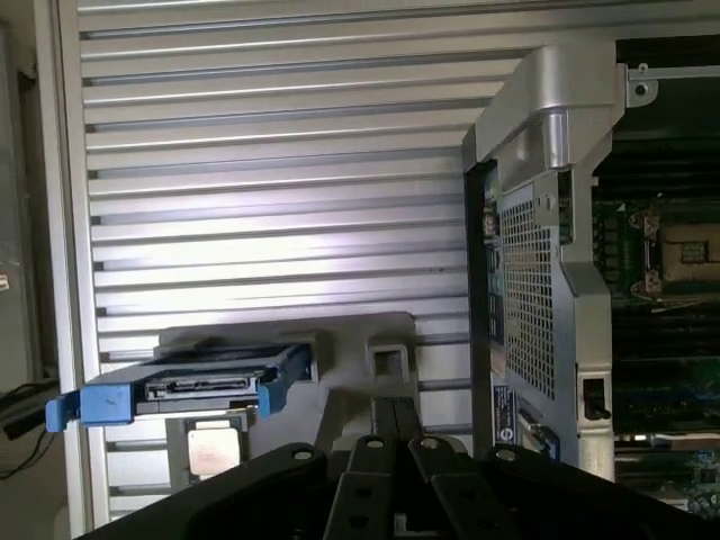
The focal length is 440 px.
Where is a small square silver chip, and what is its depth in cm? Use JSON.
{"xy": [214, 449], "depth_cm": 36.0}
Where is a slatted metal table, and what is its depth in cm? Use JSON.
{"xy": [282, 169], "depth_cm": 37.7}
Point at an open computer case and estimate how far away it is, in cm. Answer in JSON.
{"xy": [540, 224], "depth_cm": 22.2}
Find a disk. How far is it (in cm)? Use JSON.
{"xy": [200, 388], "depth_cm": 22.6}
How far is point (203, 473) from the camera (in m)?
0.360
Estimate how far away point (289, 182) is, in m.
0.377
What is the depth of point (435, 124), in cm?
37.1
